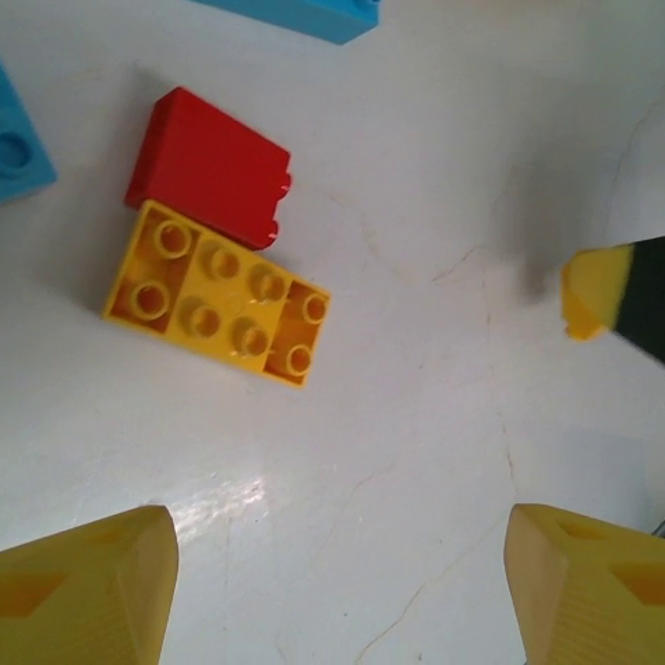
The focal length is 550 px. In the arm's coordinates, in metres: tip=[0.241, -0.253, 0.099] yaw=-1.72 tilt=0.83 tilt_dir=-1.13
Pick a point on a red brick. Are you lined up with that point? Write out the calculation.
Red brick: at (208, 166)
Going straight down, the gripper lands at: (146, 450)
Error right in the image: about 0.012 m
Error up in the image: about 0.078 m
Image right, in the arm's axes = (cos(yaw), sin(yaw)) = (cos(-1.72), sin(-1.72)) = (-0.149, -0.989)
Image up, in the arm's axes = (-sin(yaw), cos(yaw)) = (0.989, -0.149)
Move = error right * image right + error up * image up = 0.012 * (-0.149, -0.989) + 0.078 * (0.989, -0.149) = (0.075, -0.023) m
Goal = tip + move = (0.241, -0.253) + (0.075, -0.023) = (0.316, -0.276) m
Length of the move = sqrt(0.075^2 + (-0.023)^2) = 0.078 m
Lined up (within 0.02 m)? 0.078 >= 0.02, so no
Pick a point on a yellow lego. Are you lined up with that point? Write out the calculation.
Yellow lego: at (219, 293)
Going straight down, the gripper lands at: (146, 450)
Error right in the image: about 0.013 m
Error up in the image: about 0.043 m
Image right, in the arm's axes = (cos(yaw), sin(yaw)) = (cos(-1.72), sin(-1.72)) = (-0.149, -0.989)
Image up, in the arm's axes = (-sin(yaw), cos(yaw)) = (0.989, -0.149)
Move = error right * image right + error up * image up = 0.013 * (-0.149, -0.989) + 0.043 * (0.989, -0.149) = (0.041, -0.019) m
Goal = tip + move = (0.241, -0.253) + (0.041, -0.019) = (0.282, -0.272) m
Length of the move = sqrt(0.041^2 + (-0.019)^2) = 0.045 m
Lined up (within 0.02 m)? 0.045 >= 0.02, so no
